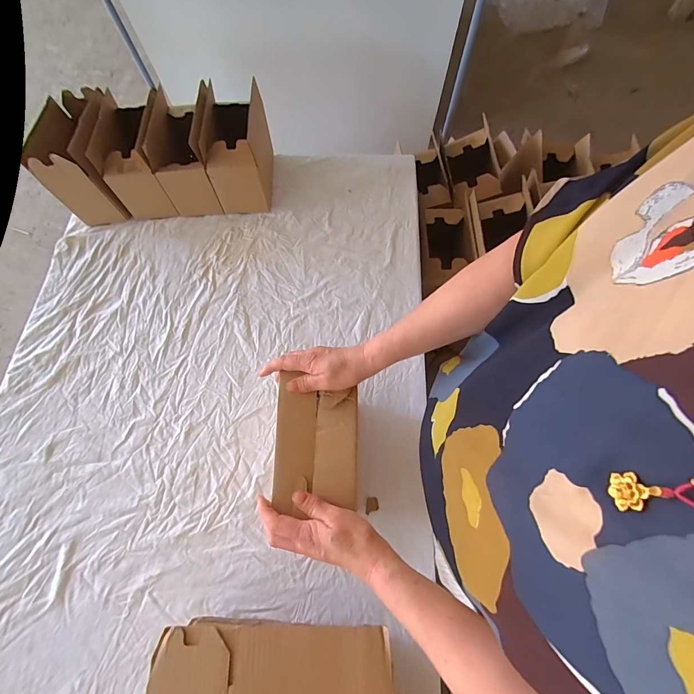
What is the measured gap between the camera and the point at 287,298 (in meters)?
0.742

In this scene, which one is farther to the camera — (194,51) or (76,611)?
(194,51)

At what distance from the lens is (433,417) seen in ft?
1.308

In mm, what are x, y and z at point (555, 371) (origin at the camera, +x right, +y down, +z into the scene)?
(131, 15, 230)

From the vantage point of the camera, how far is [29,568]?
1.848 ft

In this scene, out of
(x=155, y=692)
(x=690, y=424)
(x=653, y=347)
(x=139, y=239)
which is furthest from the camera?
(x=139, y=239)

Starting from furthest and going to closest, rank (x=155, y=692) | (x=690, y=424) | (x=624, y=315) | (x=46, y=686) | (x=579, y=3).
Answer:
(x=579, y=3)
(x=46, y=686)
(x=155, y=692)
(x=624, y=315)
(x=690, y=424)

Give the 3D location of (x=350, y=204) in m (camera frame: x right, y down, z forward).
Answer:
(0.005, -0.341, 0.835)

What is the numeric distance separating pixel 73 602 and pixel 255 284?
24.52 inches

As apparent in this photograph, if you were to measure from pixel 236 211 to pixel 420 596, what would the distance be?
811mm

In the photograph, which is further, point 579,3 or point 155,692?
point 579,3

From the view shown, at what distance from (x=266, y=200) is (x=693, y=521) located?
2.728ft

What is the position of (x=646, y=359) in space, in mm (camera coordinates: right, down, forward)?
(142, 6, 175)

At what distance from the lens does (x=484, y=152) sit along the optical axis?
990 mm

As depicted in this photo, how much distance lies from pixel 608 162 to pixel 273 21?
0.922 m

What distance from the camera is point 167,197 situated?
773 millimetres

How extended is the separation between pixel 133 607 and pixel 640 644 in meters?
0.660

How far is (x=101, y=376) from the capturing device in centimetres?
68.4

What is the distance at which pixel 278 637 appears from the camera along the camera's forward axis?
1.459ft

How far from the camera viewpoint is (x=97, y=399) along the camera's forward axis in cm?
66.6

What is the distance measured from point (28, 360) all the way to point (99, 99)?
0.580m

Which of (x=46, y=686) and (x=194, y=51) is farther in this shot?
(x=194, y=51)

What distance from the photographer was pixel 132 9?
89.8cm
